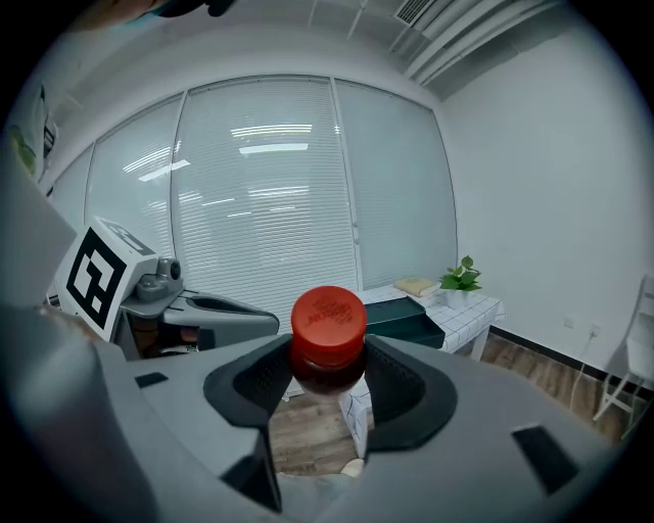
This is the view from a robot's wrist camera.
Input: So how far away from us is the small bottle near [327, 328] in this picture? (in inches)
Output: approx. 2.8 inches
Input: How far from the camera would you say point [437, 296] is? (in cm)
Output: approx. 71.2 centimeters
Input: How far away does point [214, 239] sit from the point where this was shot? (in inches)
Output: approx. 30.1 inches
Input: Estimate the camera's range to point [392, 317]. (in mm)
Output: approx. 501 millimeters
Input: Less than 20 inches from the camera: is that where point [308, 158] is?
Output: no
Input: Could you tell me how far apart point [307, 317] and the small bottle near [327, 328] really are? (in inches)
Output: approx. 0.5 inches
